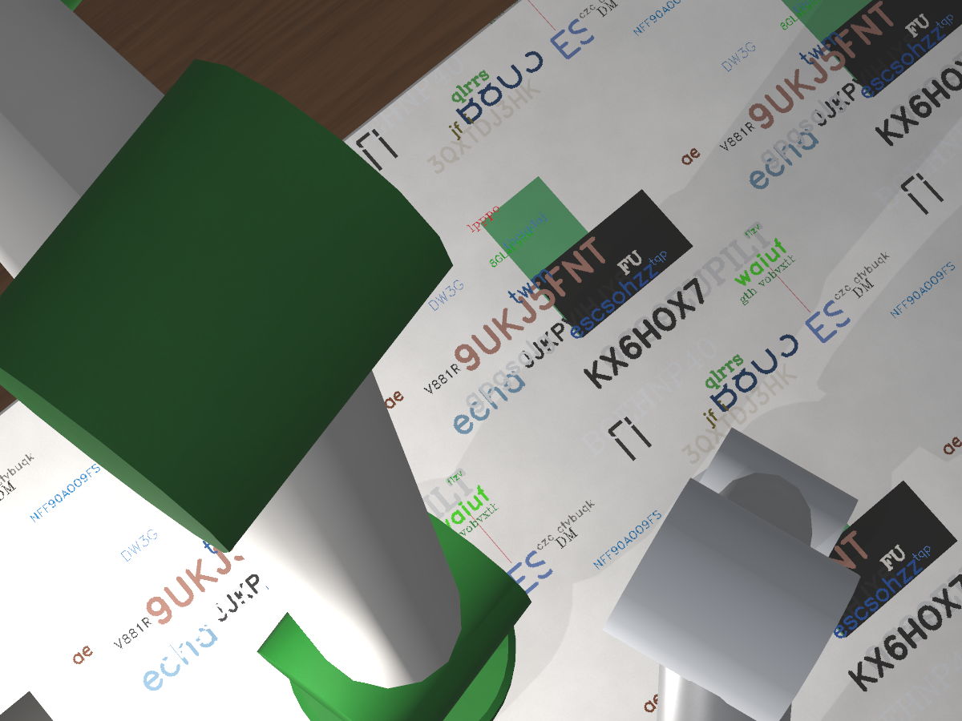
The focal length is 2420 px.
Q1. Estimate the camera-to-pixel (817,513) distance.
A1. 117.6 centimeters

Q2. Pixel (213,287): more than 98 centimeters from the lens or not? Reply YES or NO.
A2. NO

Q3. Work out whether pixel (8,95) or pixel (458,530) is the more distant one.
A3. pixel (458,530)

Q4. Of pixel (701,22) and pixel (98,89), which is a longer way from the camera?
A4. pixel (701,22)

